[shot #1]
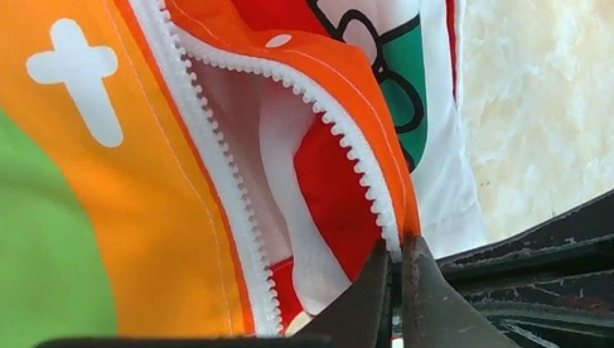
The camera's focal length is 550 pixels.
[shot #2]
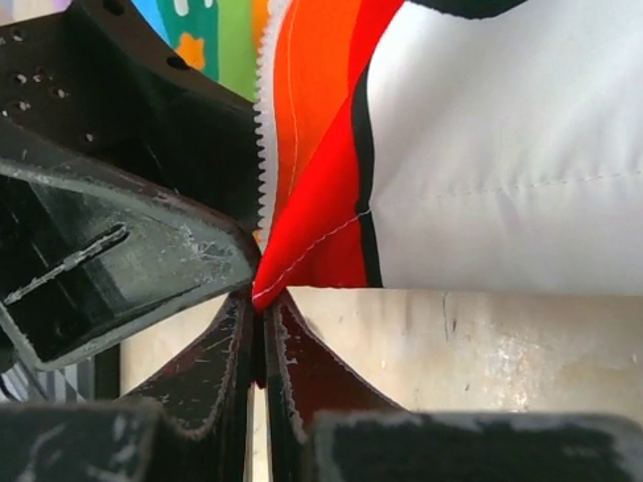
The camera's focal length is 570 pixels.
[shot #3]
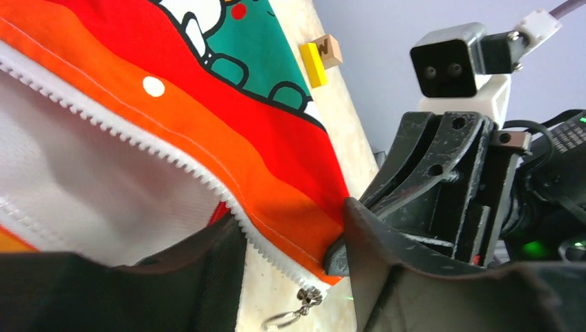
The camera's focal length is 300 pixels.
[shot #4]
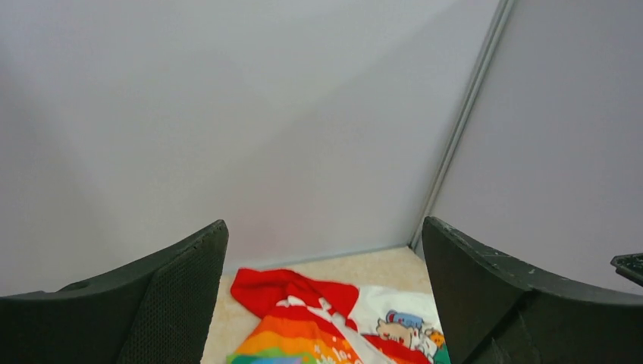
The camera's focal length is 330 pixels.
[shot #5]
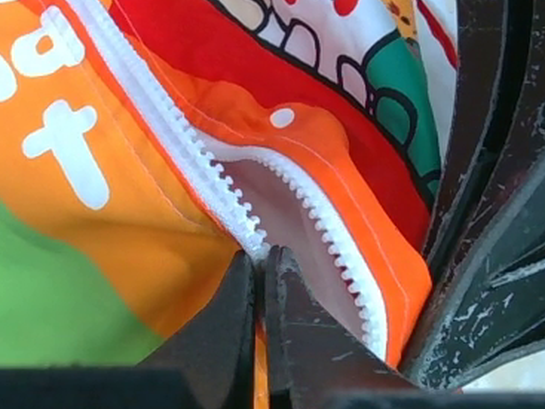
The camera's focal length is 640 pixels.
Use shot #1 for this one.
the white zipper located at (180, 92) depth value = 0.15 metres
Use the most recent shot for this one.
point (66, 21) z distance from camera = 0.21 metres
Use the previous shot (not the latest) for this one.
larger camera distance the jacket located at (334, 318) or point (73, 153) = the jacket located at (334, 318)
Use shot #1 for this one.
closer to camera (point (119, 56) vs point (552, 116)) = point (119, 56)
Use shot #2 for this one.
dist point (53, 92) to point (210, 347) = 0.12 metres
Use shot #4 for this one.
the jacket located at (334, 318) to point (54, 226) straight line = 0.59 metres
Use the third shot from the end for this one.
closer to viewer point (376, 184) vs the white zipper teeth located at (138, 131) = the white zipper teeth located at (138, 131)
